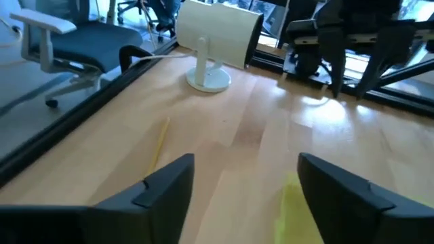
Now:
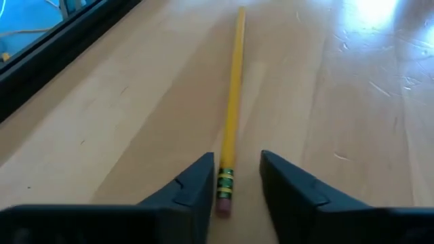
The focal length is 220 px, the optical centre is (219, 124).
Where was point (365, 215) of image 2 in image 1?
on the gripper
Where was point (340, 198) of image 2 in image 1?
on the gripper
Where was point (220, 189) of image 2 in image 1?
on the gripper
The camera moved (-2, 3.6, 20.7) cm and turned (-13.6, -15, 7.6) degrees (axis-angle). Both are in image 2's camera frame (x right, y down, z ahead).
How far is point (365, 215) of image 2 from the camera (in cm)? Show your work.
Match in image 1: it moves with the camera, so can't triangulate
Estimated depth ≈ 4.1 cm
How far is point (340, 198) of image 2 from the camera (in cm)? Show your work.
Match in image 1: it moves with the camera, so can't triangulate
Estimated depth ≈ 6.1 cm
